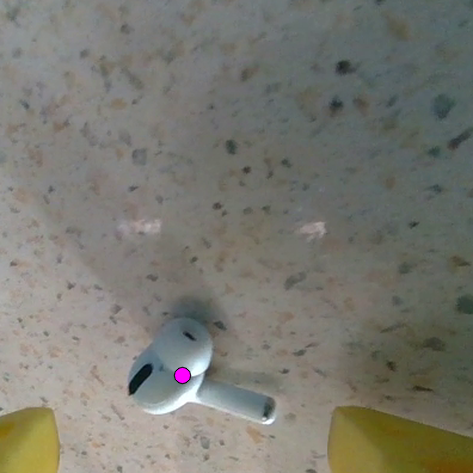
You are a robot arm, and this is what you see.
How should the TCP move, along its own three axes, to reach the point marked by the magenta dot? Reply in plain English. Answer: To get to the point marked by the magenta dot: 0.002 m left, 0.007 m up and 0.008 m forward.
